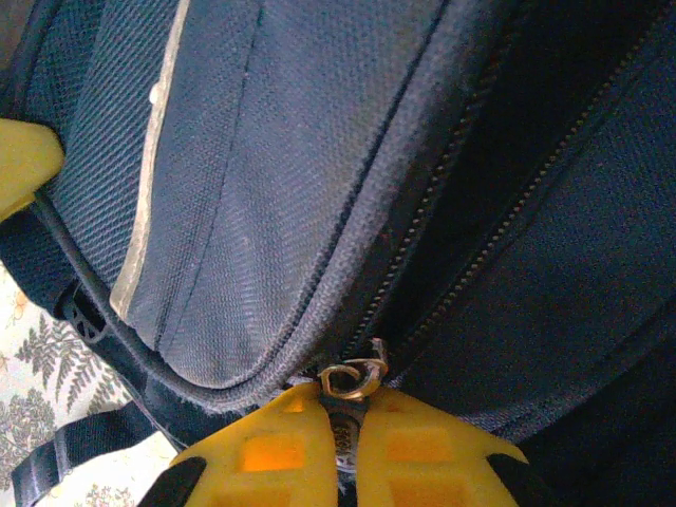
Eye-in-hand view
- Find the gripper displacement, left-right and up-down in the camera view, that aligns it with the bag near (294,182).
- Adjust 1.0 centimeters left and 5.1 centimeters up.
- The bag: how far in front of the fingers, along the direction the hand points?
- The bag: 0.6 centimeters.
